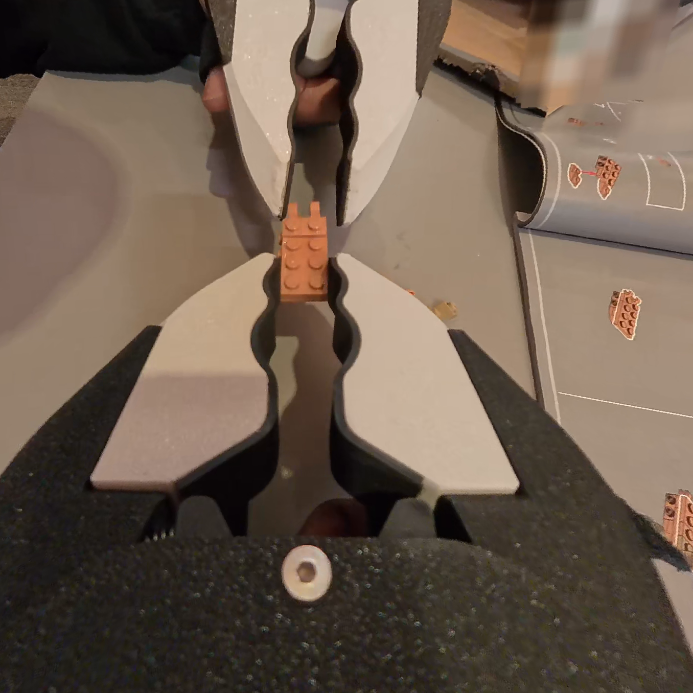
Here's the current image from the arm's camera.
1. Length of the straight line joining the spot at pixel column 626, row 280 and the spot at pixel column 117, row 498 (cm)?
24.7 cm
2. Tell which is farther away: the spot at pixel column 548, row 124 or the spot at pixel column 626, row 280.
The spot at pixel column 548, row 124
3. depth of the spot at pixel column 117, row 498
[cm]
6.2 cm
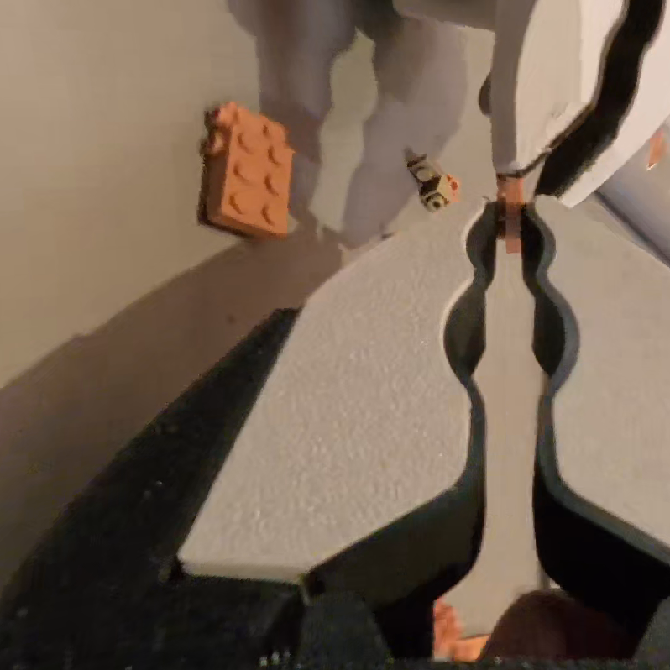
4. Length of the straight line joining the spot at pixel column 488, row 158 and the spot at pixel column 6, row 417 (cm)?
17.6 cm
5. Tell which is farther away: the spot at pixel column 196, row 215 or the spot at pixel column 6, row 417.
The spot at pixel column 196, row 215
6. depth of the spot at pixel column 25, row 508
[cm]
13.2 cm
